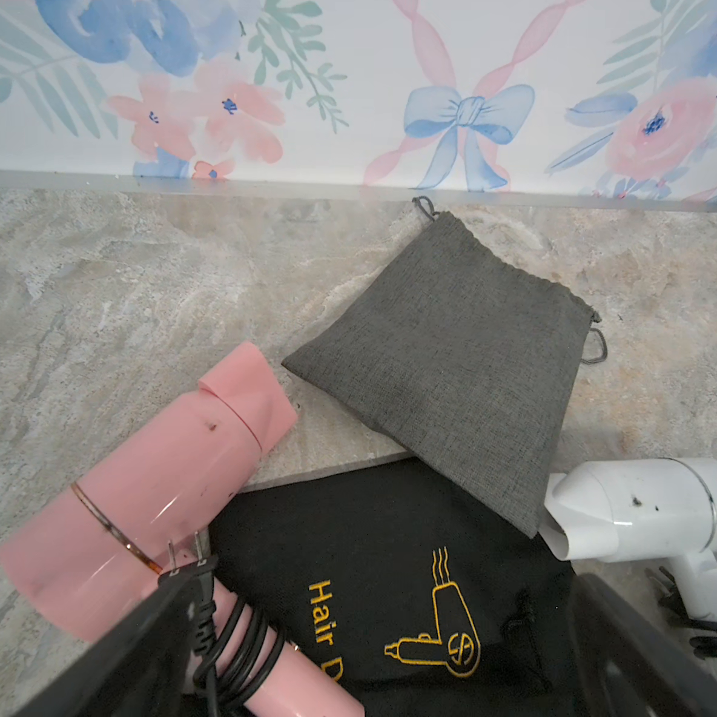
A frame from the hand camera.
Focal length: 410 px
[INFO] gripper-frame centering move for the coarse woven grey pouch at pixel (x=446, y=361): 0.051 m right / 0.064 m down
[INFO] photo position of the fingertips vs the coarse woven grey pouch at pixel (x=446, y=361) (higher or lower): lower
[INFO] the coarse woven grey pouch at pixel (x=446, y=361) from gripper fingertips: 0.251 m
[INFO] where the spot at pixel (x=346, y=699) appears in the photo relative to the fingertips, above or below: below
